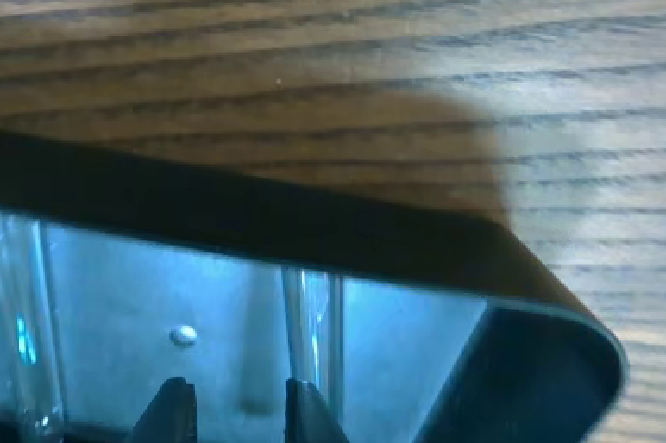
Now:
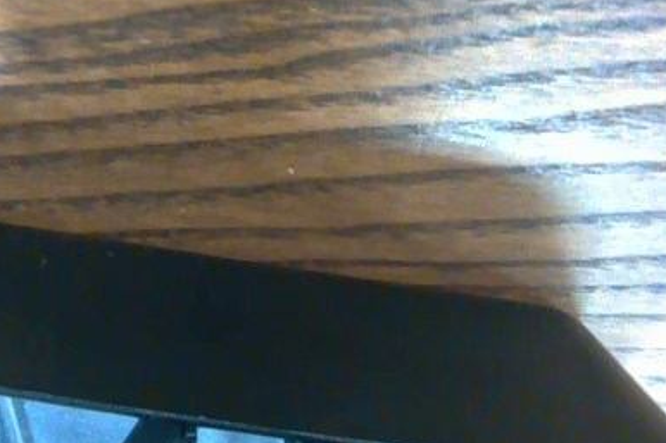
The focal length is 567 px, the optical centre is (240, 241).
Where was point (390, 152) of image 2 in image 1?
[357, 64]
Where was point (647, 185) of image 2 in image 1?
[559, 91]
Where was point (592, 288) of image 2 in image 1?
[524, 183]
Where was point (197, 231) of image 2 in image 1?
[204, 136]
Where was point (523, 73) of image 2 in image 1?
out of view
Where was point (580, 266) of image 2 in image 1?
[512, 163]
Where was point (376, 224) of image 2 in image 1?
[348, 128]
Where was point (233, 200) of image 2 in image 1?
[233, 108]
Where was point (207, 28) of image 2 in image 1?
out of view
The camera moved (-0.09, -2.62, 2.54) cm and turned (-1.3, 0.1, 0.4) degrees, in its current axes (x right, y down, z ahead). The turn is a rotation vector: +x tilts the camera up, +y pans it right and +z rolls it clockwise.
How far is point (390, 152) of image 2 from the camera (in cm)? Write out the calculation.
Match in image 1: (357, 64)
Lens distortion: small
Without the rotation = (357, 64) rotated by (1.3, -0.1, -0.4) degrees = (356, 49)
Shift in y = 49 − 152 = -103 px
Pixels from centre = 49 − 241 = -192 px
Depth = (focal length × move down − pixels from centre × move ahead) / shift = (567 × (-2.62) − (-192) × 2.54) / (-103) = (-1485.54 − (-487.68)) / (-103) = -997.86 / (-103) = 9.7 cm
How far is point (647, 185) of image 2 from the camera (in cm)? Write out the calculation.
Match in image 1: (559, 91)
Lens distortion: small
Without the rotation = (559, 91) rotated by (1.3, -0.1, -0.4) degrees = (559, 75)
Shift in y = 75 − 185 = -110 px
Pixels from centre = 75 − 241 = -166 px
Depth = (focal length × move down − pixels from centre × move ahead) / shift = (567 × (-2.62) − (-166) × 2.54) / (-110) = (-1485.54 − (-421.64)) / (-110) = -1063.9 / (-110) = 9.7 cm
